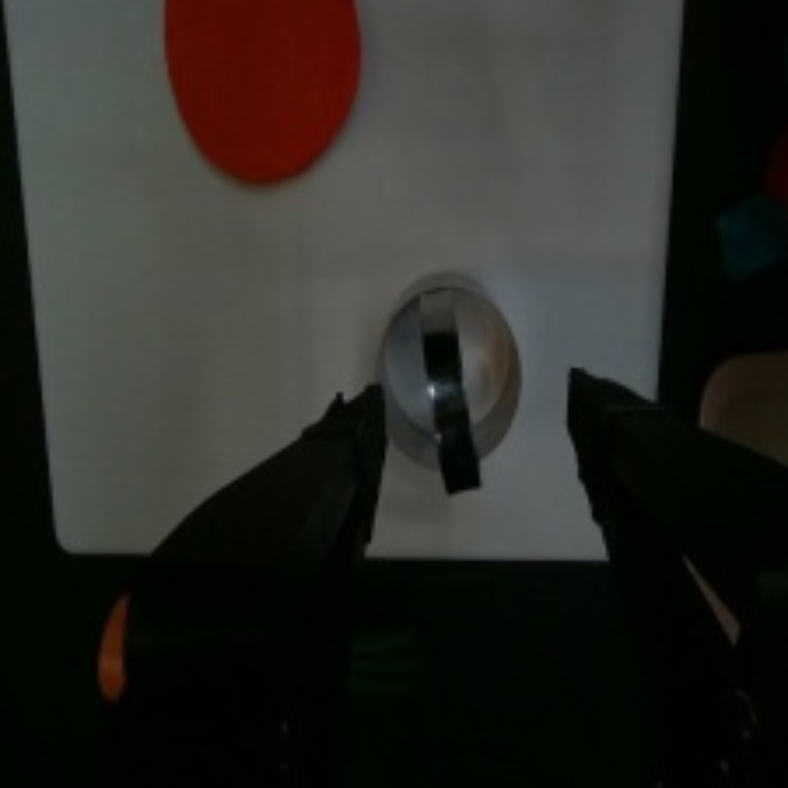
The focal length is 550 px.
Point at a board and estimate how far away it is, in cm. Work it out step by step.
Location: (527, 103)
Opposite edges: (29, 225), (667, 225)
Size in pixels = 667 - 29 = 638 px
True size ~ 27.3 cm
Depth = focal length * true size / size in pixels = 550 * 27.3 / 638 = 23.5 cm
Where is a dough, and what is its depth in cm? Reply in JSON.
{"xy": [264, 43], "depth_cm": 21.8}
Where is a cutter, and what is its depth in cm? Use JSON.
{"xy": [450, 376], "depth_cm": 18.2}
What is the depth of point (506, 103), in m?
0.23
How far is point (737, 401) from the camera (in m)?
0.25
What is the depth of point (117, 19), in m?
0.22
